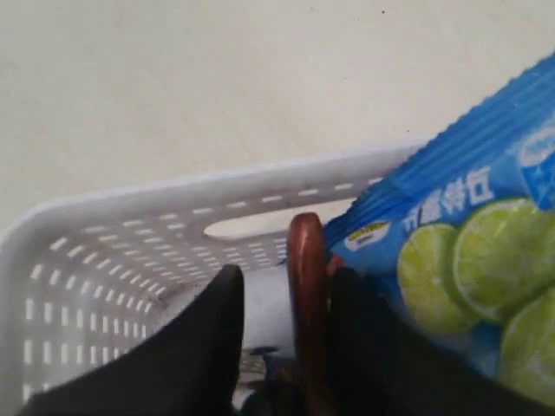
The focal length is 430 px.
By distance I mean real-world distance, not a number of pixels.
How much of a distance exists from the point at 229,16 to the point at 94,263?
0.506ft

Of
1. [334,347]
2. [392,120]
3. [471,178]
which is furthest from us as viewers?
[392,120]

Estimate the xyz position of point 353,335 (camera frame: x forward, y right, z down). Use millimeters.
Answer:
(89, 16, 30)

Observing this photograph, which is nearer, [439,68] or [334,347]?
[334,347]

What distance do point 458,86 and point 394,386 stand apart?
0.575 ft

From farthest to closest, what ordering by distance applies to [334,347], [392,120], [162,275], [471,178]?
[392,120] > [162,275] > [334,347] > [471,178]

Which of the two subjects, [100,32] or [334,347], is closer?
[334,347]

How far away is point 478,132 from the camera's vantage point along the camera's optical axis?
8.5 cm

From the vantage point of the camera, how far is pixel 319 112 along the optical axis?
20.4 centimetres

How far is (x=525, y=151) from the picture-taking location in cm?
7.8

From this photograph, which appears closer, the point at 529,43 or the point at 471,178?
the point at 471,178

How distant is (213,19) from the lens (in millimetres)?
224

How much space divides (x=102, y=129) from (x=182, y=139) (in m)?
0.040

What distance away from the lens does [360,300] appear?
0.314 ft

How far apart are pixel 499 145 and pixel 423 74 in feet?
0.451

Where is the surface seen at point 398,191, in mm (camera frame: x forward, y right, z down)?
(102, 29, 0)

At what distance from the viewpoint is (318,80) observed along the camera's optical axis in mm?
209

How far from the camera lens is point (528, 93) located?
0.077m

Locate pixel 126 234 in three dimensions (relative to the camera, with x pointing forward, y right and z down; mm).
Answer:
(115, -40, 12)

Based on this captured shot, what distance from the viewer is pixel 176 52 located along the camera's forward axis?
0.219 meters

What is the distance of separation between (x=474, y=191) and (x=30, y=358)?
0.106m

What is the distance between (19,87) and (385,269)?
20.6 centimetres

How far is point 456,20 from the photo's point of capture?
0.216 meters
